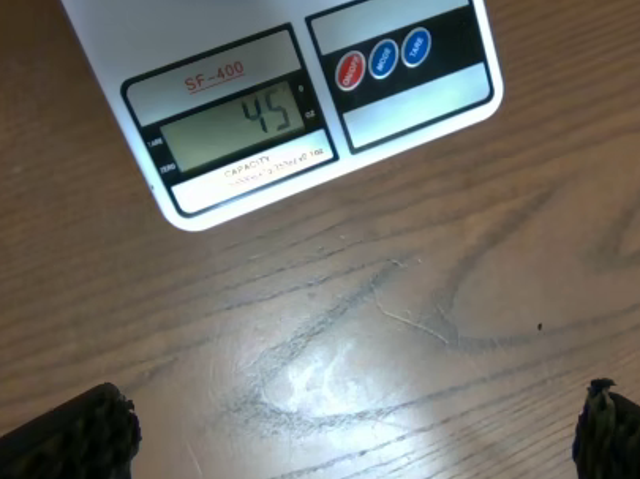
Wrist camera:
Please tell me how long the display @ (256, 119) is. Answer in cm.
5.0
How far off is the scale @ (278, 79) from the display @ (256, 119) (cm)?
1.7
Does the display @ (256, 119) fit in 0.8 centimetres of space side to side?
No.
